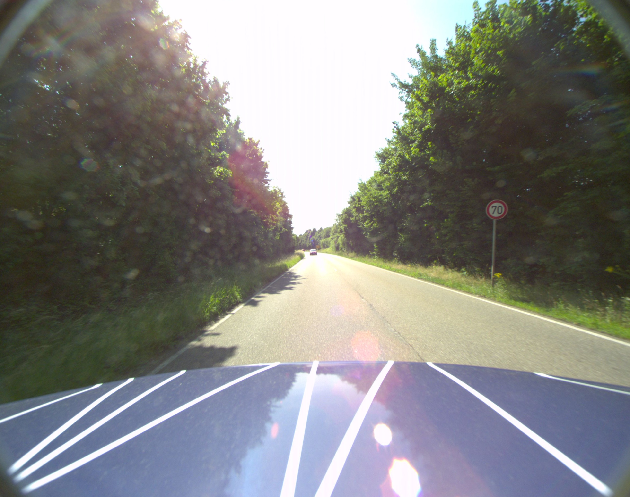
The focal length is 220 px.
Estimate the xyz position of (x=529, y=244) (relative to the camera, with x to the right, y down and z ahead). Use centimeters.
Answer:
(778, -24, 810)

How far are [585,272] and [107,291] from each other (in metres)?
12.8

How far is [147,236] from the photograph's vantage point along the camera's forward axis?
7.84m

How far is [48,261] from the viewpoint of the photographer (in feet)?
18.3

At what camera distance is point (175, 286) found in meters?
8.94

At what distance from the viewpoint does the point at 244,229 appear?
1729 centimetres

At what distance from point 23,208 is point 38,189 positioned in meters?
0.83

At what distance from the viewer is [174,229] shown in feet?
32.5

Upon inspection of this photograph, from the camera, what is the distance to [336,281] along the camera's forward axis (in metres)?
10.8

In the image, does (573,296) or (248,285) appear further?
(248,285)

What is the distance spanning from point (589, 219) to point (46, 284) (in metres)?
12.6

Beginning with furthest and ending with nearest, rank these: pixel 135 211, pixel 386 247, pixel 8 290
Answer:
pixel 386 247 → pixel 135 211 → pixel 8 290

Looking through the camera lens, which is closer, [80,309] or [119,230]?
[80,309]

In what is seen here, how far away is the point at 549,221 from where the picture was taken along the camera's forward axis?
22.8 feet

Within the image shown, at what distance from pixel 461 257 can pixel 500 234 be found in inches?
95.3

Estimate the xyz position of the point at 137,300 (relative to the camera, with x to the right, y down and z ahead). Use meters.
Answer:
(-5.68, 1.56, 7.04)

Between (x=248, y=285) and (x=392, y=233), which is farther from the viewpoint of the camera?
(x=392, y=233)

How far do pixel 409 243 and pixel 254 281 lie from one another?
11.3 m

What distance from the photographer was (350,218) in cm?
3432

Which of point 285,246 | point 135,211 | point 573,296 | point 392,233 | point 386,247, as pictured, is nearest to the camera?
point 573,296

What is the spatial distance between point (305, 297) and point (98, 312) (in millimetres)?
5616

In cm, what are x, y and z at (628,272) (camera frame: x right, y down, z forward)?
(729, 50, 517)

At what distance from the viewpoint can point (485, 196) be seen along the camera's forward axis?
894 centimetres
